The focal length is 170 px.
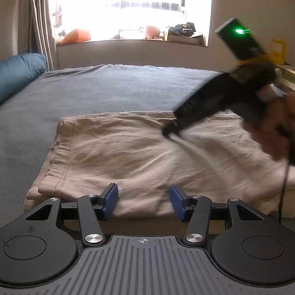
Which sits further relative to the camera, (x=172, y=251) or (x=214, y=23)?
(x=214, y=23)

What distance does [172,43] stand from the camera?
1238 mm

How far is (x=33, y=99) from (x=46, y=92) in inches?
2.20

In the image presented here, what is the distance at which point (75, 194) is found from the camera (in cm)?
12.7

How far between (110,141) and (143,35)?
1.754m

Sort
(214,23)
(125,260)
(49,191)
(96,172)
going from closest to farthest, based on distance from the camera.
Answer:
1. (125,260)
2. (49,191)
3. (96,172)
4. (214,23)

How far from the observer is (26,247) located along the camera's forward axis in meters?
0.044

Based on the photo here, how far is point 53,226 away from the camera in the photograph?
6.2 centimetres

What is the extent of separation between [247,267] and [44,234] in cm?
7.9

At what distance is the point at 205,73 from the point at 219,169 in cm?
68.7

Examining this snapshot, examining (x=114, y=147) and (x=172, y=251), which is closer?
(x=172, y=251)

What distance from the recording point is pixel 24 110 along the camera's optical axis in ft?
1.118

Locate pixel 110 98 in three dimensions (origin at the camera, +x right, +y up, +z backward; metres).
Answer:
(-0.089, 0.117, -0.389)

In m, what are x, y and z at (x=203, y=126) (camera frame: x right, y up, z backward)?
(0.091, 0.034, -0.262)

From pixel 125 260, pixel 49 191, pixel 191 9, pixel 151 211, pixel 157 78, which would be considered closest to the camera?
pixel 125 260

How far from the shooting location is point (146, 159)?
7.49 inches

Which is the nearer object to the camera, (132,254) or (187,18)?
(132,254)

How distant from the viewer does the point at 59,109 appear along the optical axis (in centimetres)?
34.2

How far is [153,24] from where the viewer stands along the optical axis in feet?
5.246

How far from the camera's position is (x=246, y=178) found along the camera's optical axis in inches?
6.92

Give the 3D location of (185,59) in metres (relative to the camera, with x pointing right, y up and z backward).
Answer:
(0.334, 0.769, -1.315)

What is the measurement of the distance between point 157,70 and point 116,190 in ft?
2.156

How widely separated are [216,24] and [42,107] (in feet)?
5.042
